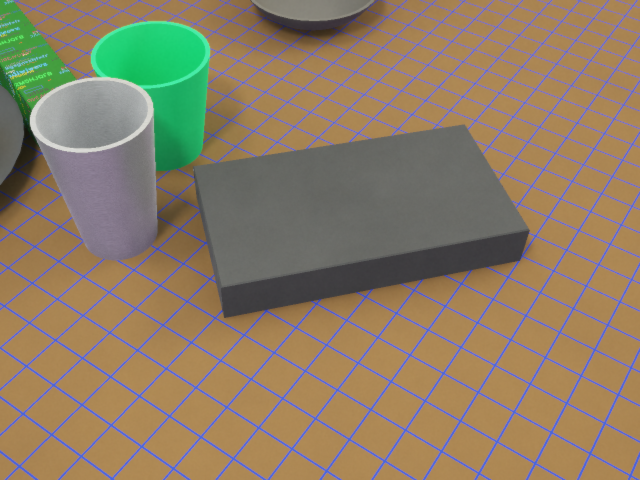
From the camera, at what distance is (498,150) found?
58.5 cm

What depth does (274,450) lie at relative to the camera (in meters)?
0.414

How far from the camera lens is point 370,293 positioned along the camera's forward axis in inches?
19.21

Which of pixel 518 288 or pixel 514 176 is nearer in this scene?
pixel 518 288

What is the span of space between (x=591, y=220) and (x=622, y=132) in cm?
10.7

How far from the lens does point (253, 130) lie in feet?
1.948

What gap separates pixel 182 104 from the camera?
0.515 m

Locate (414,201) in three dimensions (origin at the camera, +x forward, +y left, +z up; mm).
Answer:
(501, -61, 25)

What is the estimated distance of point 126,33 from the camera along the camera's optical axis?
54.1 cm

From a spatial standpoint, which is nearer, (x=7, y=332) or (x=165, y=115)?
(x=7, y=332)

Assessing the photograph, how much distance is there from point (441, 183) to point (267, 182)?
4.50 inches

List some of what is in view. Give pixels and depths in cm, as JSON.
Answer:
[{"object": "box", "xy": [353, 218], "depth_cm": 49.0}]

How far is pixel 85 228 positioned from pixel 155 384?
110 mm

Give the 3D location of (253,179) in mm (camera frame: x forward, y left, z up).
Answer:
(512, 44, 40)

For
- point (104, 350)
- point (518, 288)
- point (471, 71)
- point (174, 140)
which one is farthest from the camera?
point (471, 71)

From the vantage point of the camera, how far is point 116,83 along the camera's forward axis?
466mm

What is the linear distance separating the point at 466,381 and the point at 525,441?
0.046m

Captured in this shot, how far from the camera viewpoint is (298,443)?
417 mm
